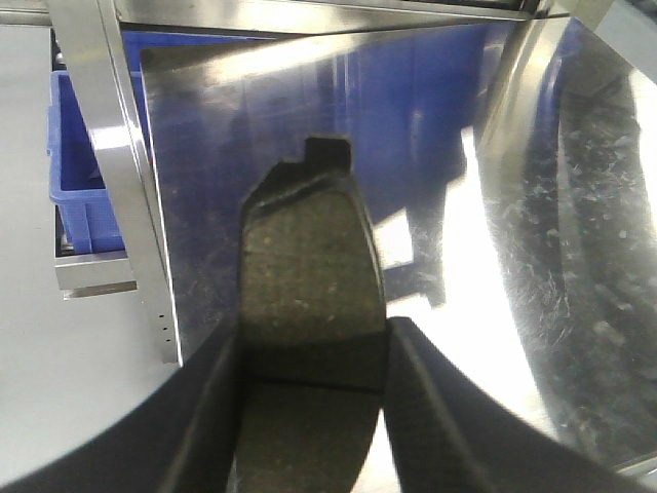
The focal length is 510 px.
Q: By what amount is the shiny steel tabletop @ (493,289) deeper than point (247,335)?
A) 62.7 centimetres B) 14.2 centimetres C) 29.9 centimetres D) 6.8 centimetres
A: C
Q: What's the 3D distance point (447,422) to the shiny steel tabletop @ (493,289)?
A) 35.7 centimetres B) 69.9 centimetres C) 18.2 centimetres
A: A
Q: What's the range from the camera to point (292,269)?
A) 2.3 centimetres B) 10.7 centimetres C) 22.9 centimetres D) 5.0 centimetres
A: B
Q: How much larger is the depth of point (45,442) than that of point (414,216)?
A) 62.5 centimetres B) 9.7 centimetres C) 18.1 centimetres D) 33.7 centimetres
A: A
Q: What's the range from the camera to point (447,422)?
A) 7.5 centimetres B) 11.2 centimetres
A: A
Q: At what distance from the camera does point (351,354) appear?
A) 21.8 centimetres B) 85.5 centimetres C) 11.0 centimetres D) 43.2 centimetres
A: C
